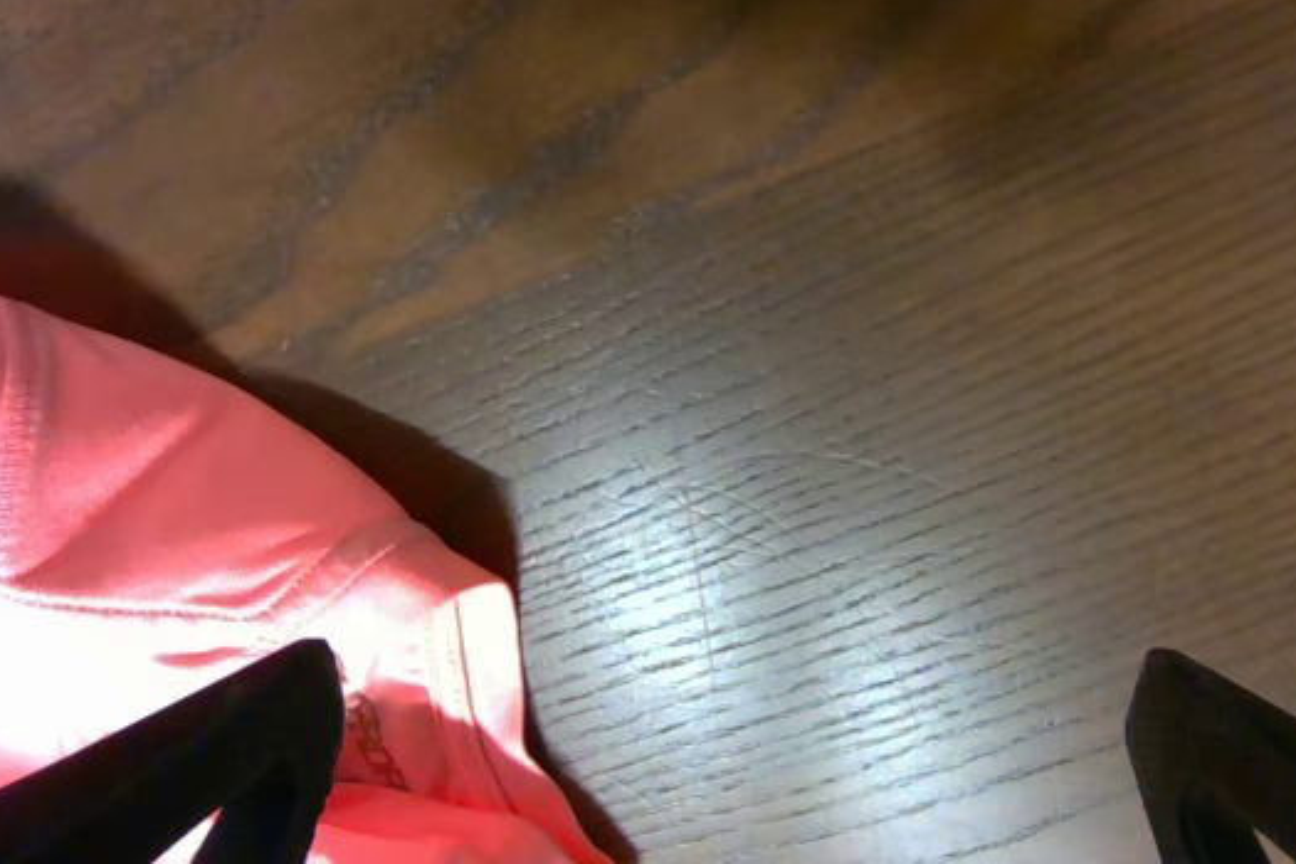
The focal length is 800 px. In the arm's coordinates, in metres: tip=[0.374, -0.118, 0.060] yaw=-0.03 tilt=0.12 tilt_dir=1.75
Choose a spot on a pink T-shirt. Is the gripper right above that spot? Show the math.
Pink T-shirt: at (178, 539)
Where the gripper would land: (743, 482)
Gap right in the picture ≈ -0.098 m
Gap up in the picture ≈ -0.002 m
Picture right, in the arm's axes = (cos(yaw), sin(yaw)) = (cos(-0.03), sin(-0.03)) = (1.000, -0.030)
Picture up, in the arm's axes = (-sin(yaw), cos(yaw)) = (0.030, 1.000)
Move = gap right × picture right + gap up × picture up = -0.098 × (1.000, -0.030) + (-0.002) × (0.030, 1.000) = (-0.098, 0.001) m
Goal = tip + move = (0.374, -0.118) + (-0.098, 0.001) = (0.276, -0.117) m
Distance to move = √((-0.098)² + 0.001²) = 0.098 m
Lined up (within 0.02 m)? 0.098 ≥ 0.02, so no
